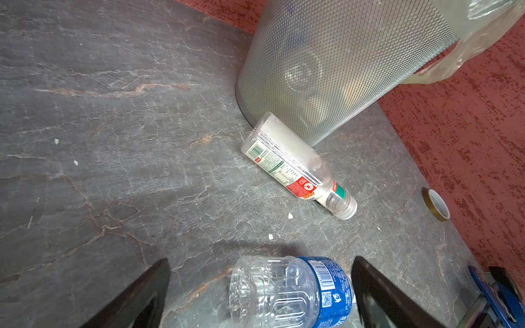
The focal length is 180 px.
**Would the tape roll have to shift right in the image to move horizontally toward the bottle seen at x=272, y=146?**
no

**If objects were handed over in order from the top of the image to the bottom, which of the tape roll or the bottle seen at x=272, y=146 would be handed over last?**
the tape roll

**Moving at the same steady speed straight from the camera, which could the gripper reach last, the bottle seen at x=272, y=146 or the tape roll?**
the tape roll

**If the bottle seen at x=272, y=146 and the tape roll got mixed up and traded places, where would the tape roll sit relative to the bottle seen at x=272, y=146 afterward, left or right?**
left

